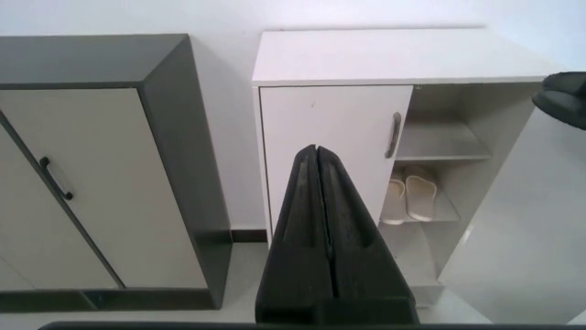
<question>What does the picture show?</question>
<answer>A dark gripper points toward a white cabinet with one door open, showing a pair of pale shoes on a shelf, with a grey cabinet standing to the left.</answer>
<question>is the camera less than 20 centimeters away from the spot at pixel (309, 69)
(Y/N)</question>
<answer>N.</answer>
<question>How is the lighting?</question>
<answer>Bright and fairly even</answer>
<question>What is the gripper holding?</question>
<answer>Nothing</answer>
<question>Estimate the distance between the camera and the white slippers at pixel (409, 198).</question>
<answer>Approximately 82.2 centimeters.</answer>
